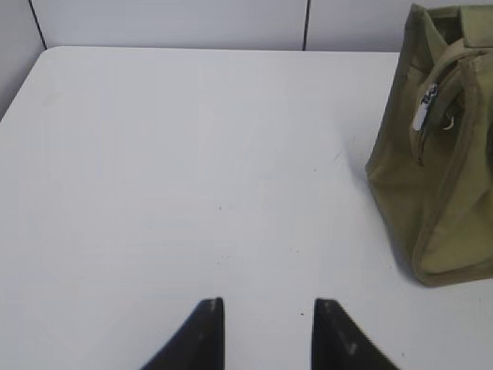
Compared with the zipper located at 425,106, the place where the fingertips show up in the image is lower.
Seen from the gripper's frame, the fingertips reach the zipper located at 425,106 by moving 12.6 cm right, 2.3 cm up and 27.2 cm forward.
